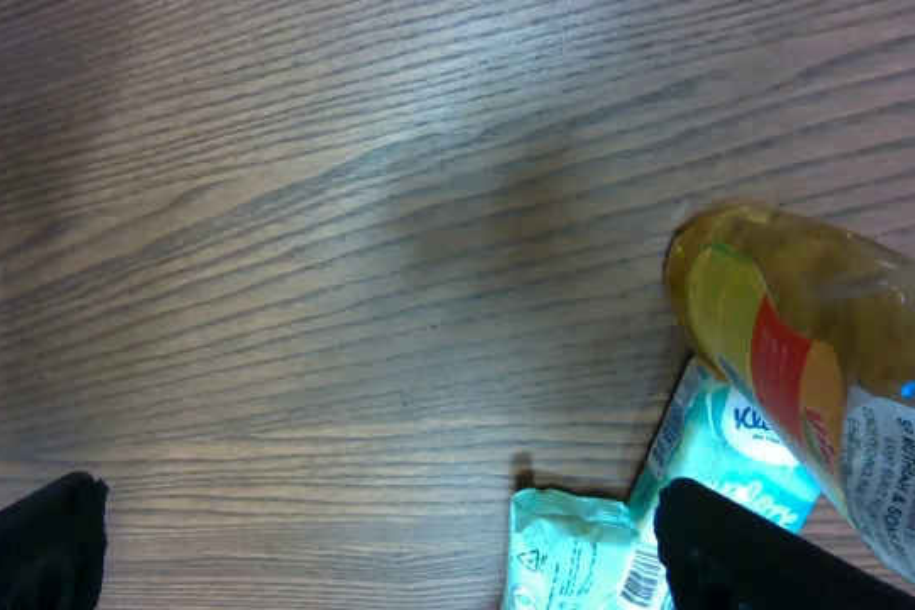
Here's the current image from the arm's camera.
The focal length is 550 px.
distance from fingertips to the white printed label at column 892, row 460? 3.2 inches
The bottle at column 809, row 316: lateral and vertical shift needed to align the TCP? right by 3.4 inches and up by 0.8 inches
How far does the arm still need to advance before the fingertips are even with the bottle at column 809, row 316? 1.2 inches
